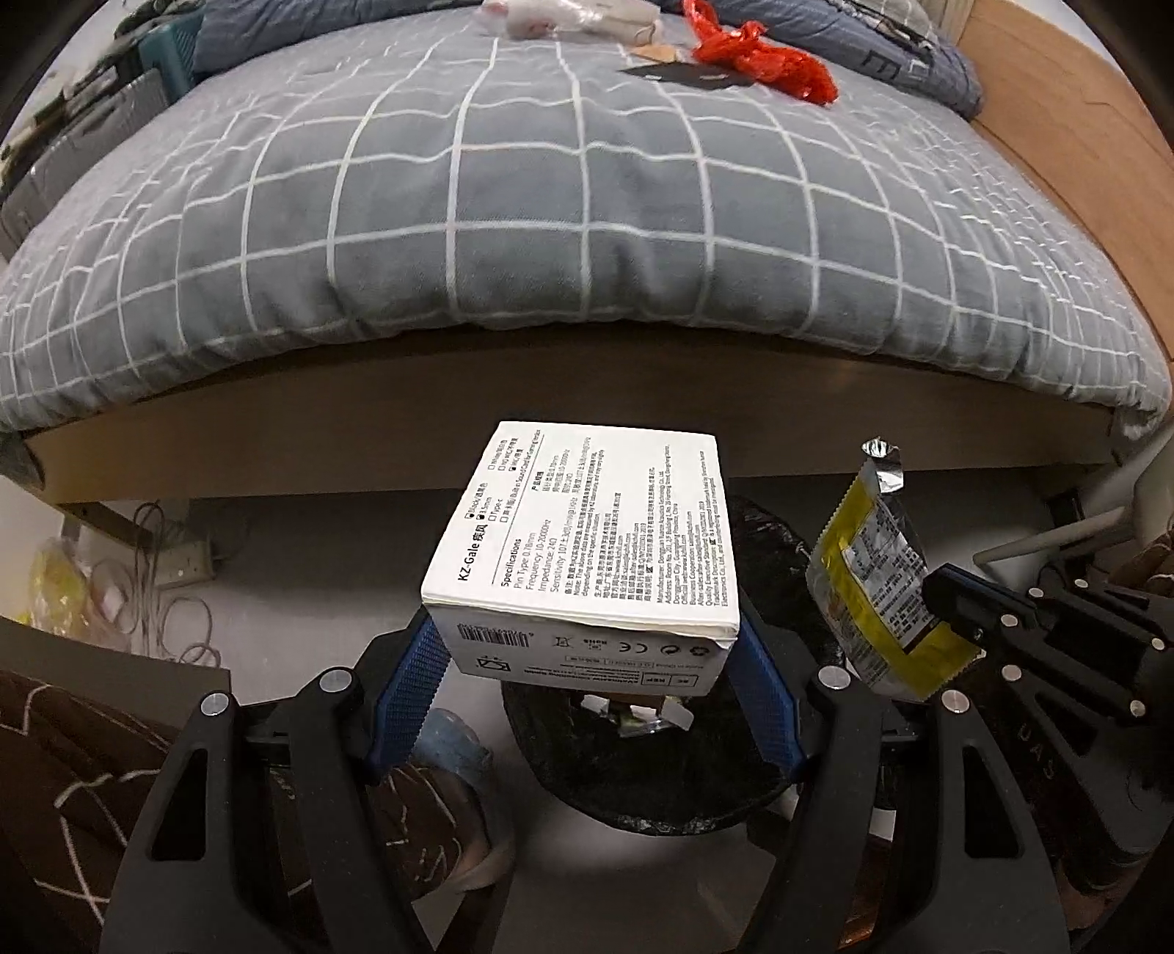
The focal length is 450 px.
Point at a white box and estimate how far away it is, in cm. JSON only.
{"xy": [585, 558], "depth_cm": 9.8}
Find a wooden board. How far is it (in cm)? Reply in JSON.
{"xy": [405, 412], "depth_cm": 24.8}
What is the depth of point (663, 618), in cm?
8.7
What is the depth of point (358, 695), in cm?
7.0
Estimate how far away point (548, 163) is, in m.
0.136
